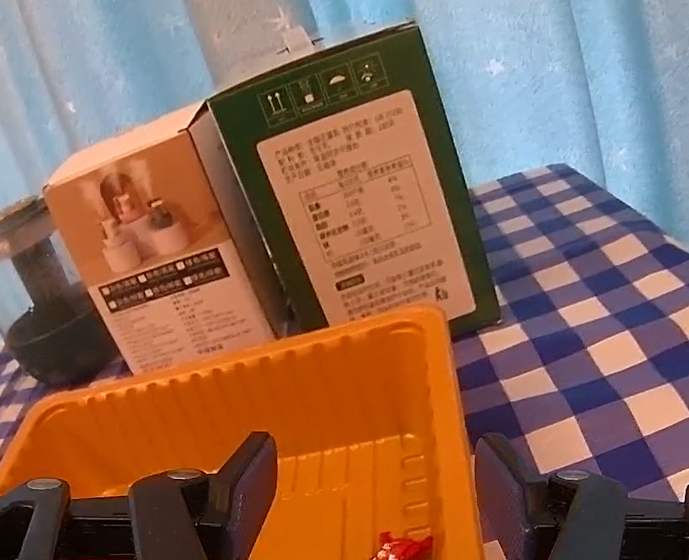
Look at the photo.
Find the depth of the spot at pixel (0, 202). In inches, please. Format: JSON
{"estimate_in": 33.9}
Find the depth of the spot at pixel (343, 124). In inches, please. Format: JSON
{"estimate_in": 14.1}
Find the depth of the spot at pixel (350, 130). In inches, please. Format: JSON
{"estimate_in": 14.2}
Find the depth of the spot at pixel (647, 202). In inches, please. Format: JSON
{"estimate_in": 28.5}
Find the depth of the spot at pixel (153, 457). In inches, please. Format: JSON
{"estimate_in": 14.8}
